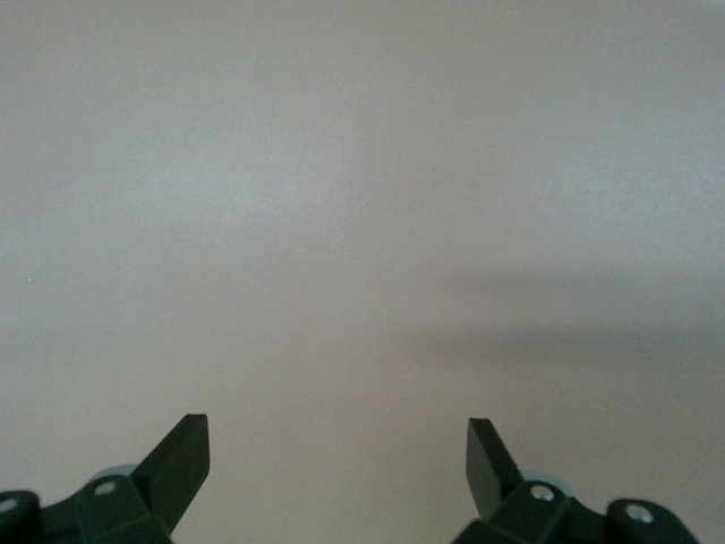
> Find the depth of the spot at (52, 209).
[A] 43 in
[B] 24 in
B
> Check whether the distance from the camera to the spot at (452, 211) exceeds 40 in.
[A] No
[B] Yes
A
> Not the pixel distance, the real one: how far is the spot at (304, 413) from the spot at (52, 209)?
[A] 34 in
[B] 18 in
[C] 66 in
B
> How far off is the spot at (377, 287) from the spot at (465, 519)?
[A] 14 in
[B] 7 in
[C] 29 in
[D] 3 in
A
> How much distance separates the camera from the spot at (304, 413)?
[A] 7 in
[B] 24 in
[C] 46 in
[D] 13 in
B
